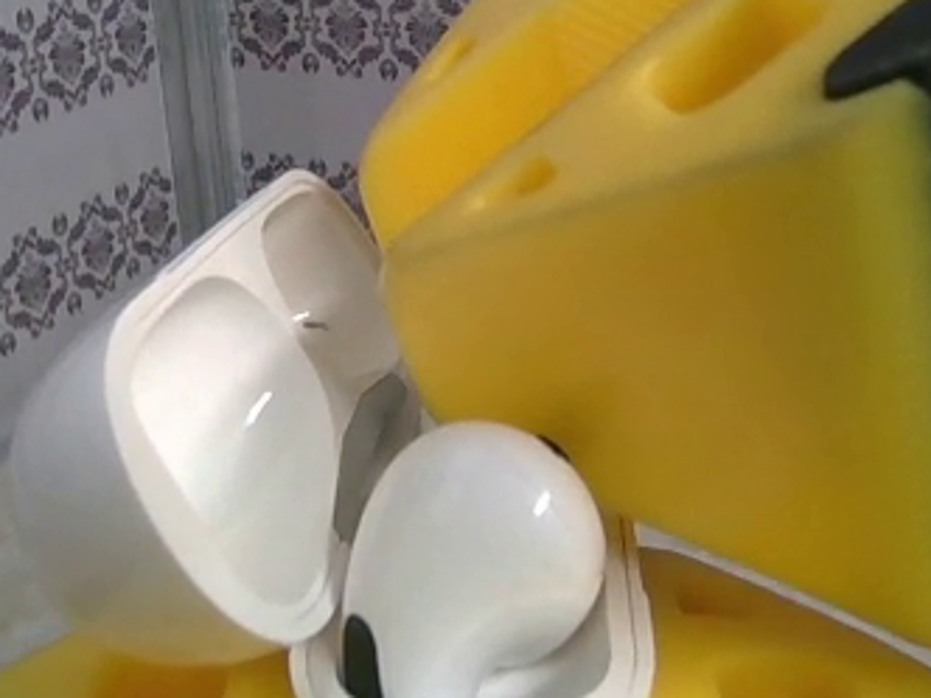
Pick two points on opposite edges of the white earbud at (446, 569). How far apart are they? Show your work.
Physical span ≈ 1.4 cm
Opposite edges: (355, 547), (592, 606)
Span in pixels = √((592 − 355)² + (606 − 547)²) = 244 px
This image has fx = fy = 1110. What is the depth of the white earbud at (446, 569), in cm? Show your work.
Depth = focal length × physical span / span in pixels = 1110 × 1.4 / 244 = 6.4 cm
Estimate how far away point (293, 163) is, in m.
0.800
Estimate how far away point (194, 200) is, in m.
0.815
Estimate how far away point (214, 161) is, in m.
0.807
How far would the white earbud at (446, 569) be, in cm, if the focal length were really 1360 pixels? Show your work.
Depth = focal length × physical span / span in pixels = 1360 × 1.4 / 244 = 7.8 cm
